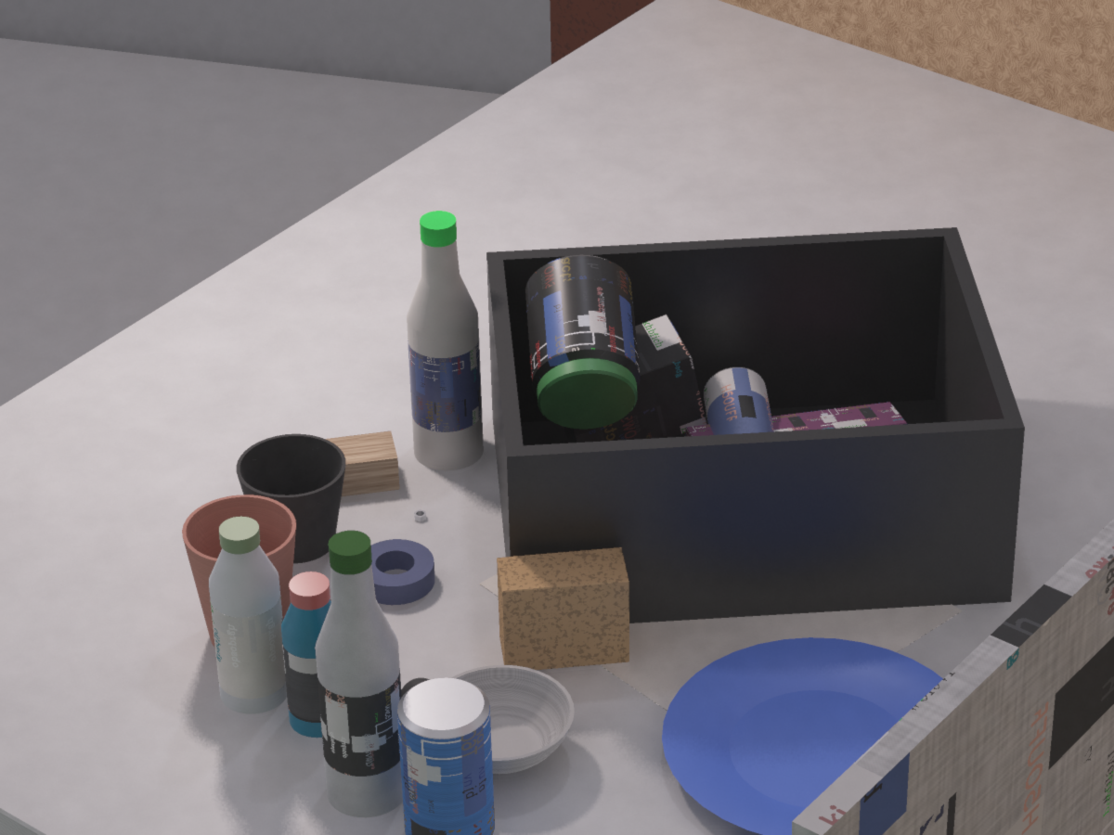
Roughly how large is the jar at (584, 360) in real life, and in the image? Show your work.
Physical size ~ 14.1 cm
Edges: (577, 255), (589, 428)
Size in the image = sqrt((589 - 577)**2 + (428 - 255)**2) = 173 px
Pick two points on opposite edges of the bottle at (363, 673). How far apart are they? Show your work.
Physical size ~ 5.9 cm
Edges: (318, 676), (399, 671)
Size in the image = sqrt((399 - 318)**2 + (676 - 671)**2) = 81 px
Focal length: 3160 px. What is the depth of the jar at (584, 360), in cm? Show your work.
Distance from the camera = focal length * physical size / size in the image = 3160 * 14.1 / 173 = 257.5 cm
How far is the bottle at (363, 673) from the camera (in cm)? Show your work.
Distance from the camera = focal length * physical size / size in the image = 3160 * 5.9 / 81 = 230.2 cm
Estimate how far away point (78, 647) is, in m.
2.508
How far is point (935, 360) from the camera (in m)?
2.743
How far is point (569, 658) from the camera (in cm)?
246.8
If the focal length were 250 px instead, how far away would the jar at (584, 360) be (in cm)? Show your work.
Distance from the camera = focal length * physical size / size in the image = 250 * 14.1 / 173 = 20.4 cm
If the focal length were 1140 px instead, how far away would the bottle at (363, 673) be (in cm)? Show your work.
Distance from the camera = focal length * physical size / size in the image = 1140 * 5.9 / 81 = 83.0 cm
